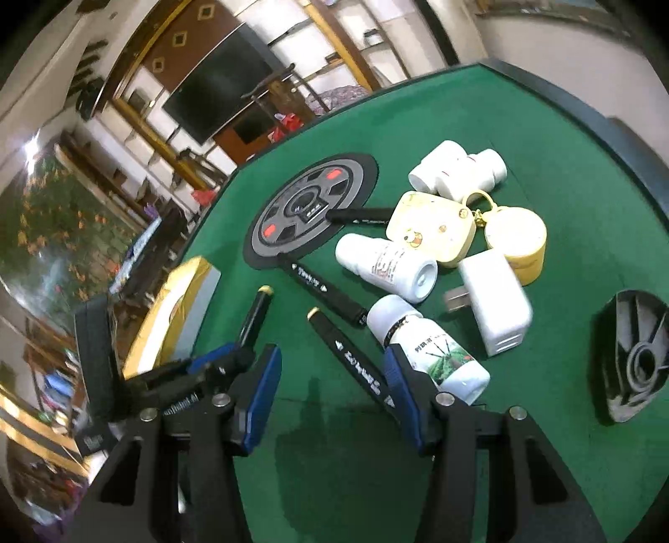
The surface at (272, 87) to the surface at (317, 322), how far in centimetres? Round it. 162
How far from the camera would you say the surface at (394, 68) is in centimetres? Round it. 152
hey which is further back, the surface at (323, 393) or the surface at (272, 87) surface at (272, 87)
